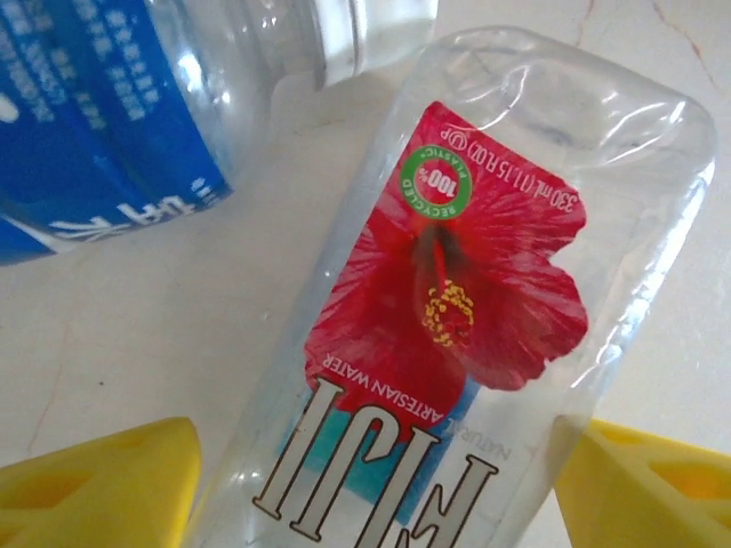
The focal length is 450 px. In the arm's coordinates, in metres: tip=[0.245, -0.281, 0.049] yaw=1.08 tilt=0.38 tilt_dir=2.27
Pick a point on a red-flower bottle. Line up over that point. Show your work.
Red-flower bottle: at (457, 308)
Spot straight below the gripper: (373, 440)
Error right in the picture ≈ 0.011 m
Error up in the picture ≈ 0.031 m
Picture right, in the arm's axes = (cos(yaw), sin(yaw)) = (cos(1.08), sin(1.08)) = (0.471, 0.882)
Picture up, in the arm's axes = (-sin(yaw), cos(yaw)) = (-0.882, 0.471)
Move = error right · picture right + error up · picture up = 0.011 · (0.471, 0.882) + 0.031 · (-0.882, 0.471) = (-0.022, 0.024) m
Target = tip + move = (0.245, -0.281) + (-0.022, 0.024) = (0.223, -0.257) m
Distance to move = √((-0.022)² + 0.024²) = 0.033 m
Already lined up (within 0.02 m)? 0.033 ≥ 0.02, so no
